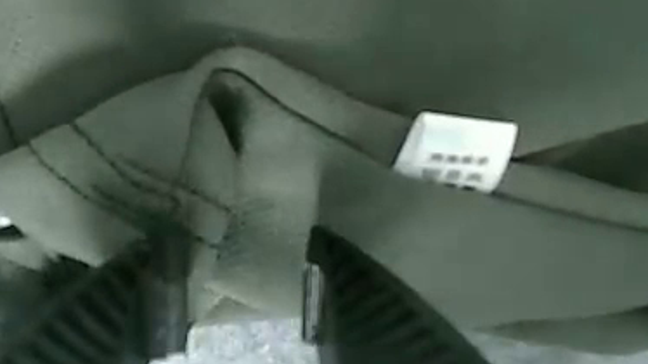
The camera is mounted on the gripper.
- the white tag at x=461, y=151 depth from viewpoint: 13.7 cm
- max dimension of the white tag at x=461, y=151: 1.9 cm
